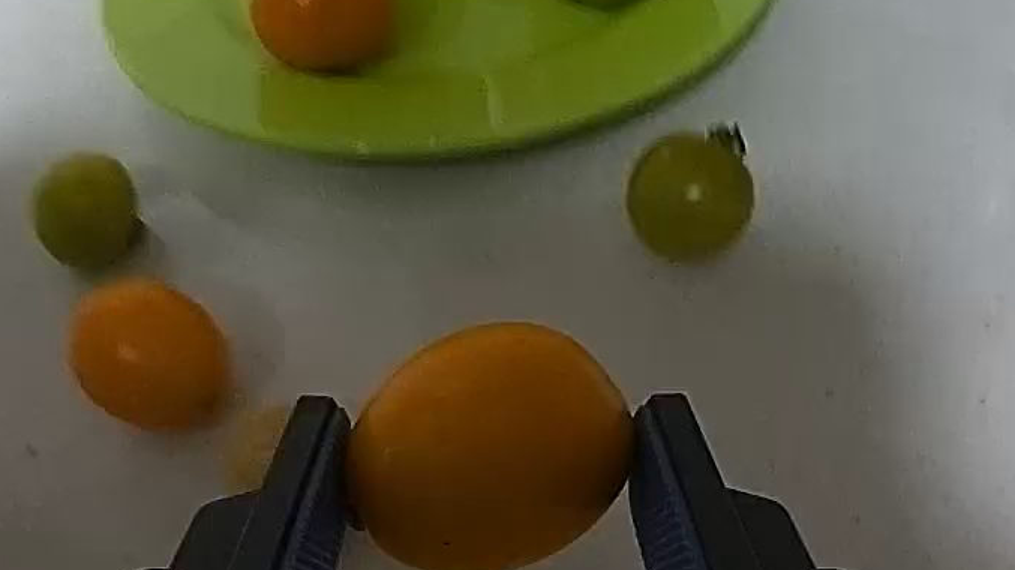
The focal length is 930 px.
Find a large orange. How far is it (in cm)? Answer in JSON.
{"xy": [497, 441], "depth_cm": 10.7}
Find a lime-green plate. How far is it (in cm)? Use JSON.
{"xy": [497, 63], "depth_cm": 25.6}
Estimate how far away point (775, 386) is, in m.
0.187
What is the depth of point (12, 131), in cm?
26.4
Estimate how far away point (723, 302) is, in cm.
20.3
